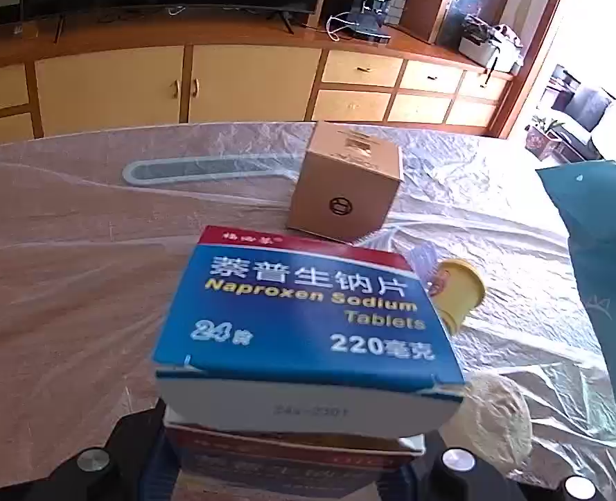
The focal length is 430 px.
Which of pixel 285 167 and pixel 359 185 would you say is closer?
pixel 359 185

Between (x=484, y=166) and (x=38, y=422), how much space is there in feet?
1.453

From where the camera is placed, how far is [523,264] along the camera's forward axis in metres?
0.313

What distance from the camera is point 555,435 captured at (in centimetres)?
20.4

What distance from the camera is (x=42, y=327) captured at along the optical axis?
0.569 ft

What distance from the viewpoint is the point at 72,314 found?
0.604 ft

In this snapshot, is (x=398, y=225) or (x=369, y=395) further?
(x=398, y=225)

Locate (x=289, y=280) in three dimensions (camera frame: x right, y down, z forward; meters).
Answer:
(-0.004, 0.006, 0.082)

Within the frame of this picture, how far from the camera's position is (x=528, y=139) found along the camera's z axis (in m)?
2.688

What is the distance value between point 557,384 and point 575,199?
14.8 centimetres

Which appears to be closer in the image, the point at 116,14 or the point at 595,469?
the point at 595,469

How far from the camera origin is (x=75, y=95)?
1302mm

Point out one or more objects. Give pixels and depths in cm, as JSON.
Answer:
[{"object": "grey curved strip", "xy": [201, 171], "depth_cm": 28.9}, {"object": "table", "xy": [0, 310], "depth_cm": 17.2}, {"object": "yellow cup", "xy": [456, 291], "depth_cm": 22.9}, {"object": "crumpled tissue ball", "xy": [495, 424], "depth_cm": 17.4}, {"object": "brown cardboard box", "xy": [346, 183], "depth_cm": 24.1}]

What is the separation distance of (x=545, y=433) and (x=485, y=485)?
0.183m

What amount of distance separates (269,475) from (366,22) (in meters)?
2.091

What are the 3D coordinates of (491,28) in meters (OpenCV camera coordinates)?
(1.049, -1.250, 2.008)

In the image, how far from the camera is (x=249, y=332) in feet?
0.226

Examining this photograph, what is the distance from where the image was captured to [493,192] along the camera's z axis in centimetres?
38.4
